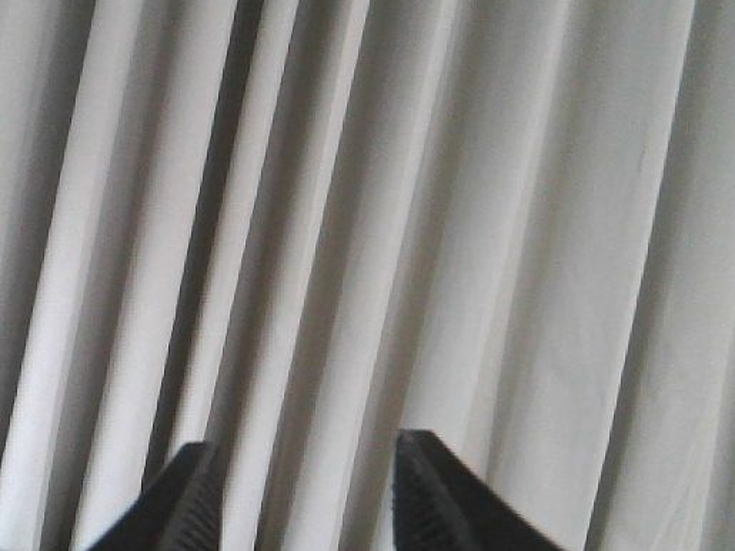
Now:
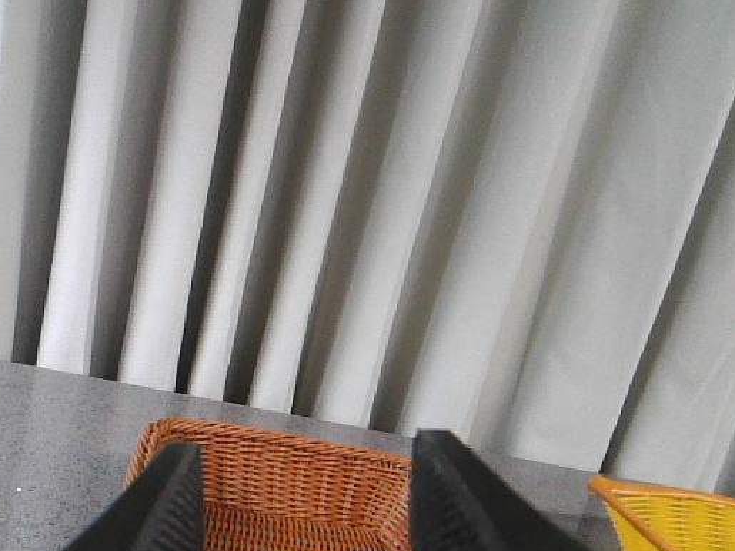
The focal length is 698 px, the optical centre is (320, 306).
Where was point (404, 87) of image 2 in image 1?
[350, 267]
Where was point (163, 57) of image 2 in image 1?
[128, 244]
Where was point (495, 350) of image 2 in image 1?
hidden
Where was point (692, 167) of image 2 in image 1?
[615, 334]
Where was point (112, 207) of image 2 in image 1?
[72, 383]
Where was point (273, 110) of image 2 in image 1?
[230, 289]
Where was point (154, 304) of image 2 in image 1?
[110, 478]
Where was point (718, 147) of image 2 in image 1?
[636, 316]
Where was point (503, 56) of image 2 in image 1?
[437, 239]
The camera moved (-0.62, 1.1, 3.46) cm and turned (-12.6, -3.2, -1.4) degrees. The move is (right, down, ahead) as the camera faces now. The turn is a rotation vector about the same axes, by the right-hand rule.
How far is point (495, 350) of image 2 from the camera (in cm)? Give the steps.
In image 1: hidden, so can't triangulate
Estimated depth ≈ 79.7 cm
